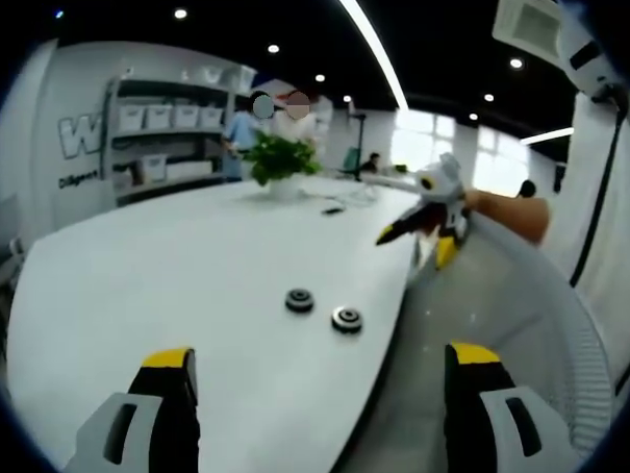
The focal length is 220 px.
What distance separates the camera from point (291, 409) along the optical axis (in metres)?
0.164

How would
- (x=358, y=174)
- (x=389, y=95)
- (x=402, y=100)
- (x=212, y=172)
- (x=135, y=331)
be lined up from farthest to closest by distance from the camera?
(x=389, y=95), (x=402, y=100), (x=212, y=172), (x=358, y=174), (x=135, y=331)

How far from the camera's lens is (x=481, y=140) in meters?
3.706

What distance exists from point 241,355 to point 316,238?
401mm

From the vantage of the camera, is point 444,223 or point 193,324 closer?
point 193,324

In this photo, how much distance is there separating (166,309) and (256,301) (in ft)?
0.479

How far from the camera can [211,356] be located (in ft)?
0.687

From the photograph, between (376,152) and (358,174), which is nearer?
(358,174)

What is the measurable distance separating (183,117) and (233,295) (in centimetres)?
227.4

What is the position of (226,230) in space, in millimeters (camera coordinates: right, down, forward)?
(-247, -18, 583)

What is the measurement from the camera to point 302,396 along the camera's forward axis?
18.1 centimetres

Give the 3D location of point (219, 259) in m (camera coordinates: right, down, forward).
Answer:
(-0.198, 0.047, 0.426)

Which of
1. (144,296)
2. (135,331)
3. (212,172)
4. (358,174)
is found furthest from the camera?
(212,172)

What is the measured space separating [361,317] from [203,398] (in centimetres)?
22.5

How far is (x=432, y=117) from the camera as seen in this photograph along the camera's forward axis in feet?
13.628

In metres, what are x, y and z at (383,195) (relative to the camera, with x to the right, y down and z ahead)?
(0.484, -0.293, 1.493)

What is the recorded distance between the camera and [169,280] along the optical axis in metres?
0.332

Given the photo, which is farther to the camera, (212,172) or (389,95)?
(389,95)

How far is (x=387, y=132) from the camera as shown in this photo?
475.8 centimetres

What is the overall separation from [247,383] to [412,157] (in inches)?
212.95

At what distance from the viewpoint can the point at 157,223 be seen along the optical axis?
1.967 ft

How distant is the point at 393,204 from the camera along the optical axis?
3.879 feet

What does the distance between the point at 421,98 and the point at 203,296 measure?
17.606 ft
